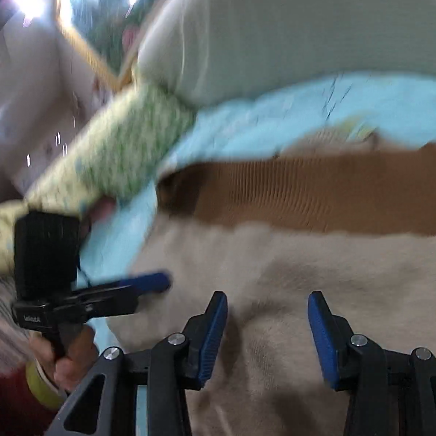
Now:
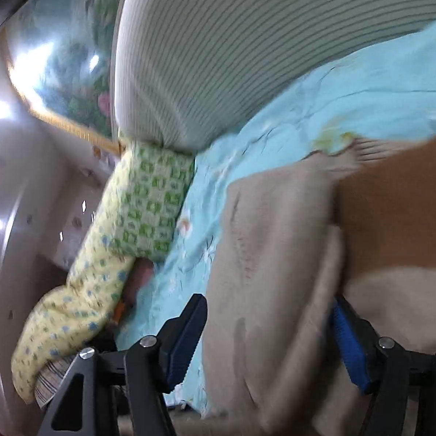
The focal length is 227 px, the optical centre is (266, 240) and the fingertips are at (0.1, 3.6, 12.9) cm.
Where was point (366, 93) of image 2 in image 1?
[390, 105]
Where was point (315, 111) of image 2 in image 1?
[340, 104]
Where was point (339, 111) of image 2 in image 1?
[362, 110]
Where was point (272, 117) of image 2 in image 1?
[296, 97]
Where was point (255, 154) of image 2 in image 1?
[271, 124]
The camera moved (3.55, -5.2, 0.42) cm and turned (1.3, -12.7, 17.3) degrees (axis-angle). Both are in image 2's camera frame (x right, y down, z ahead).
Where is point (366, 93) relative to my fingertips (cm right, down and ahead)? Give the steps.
Match in image 1: (390, 105)
Lens distortion: too large to triangulate
Estimated depth ≈ 16.2 cm
Right of the camera ≈ 9.3 cm
Down from the camera ≈ -13.7 cm
From the fingertips = (right, down, depth) - fingertips = (9.3, -13.7, 16.2) - (0.1, 3.6, 12.9) = (9.2, -17.3, 3.3) cm
Between the fingers? no
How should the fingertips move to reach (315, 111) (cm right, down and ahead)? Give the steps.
Match in image 1: (340, 104)
Lens distortion: significant, but it mostly cancels in the depth
Corrected for the turn = (340, 104) rotated by (-1.3, 12.7, -17.3) degrees = (350, 76)
Shift in x = 350 - 315 = 35 px
Pixels from centre = 350 - 266 = 84 px
Depth = (focal length * move right - pixels from centre * move ahead) / shift = (227 * 3.55 - 84 * 0.42) / 35 = (805.85 - 35.28) / 35 = 770.57 / 35 = 22.0 cm
Right of the camera ≈ 5.5 cm
Down from the camera ≈ -14.5 cm
From the fingertips = (right, down, depth) - fingertips = (5.5, -14.5, 22.0) - (0.1, 3.6, 12.9) = (5.4, -18.1, 9.1) cm
Between the fingers? no
